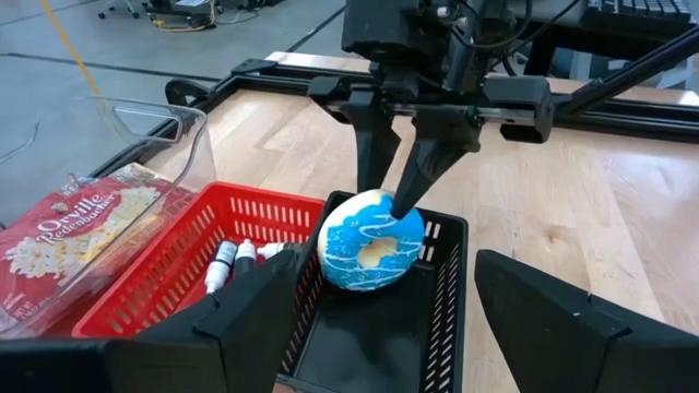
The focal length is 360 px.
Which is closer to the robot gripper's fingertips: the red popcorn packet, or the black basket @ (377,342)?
The black basket
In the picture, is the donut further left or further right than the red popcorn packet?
Right
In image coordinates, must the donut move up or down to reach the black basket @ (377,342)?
Down
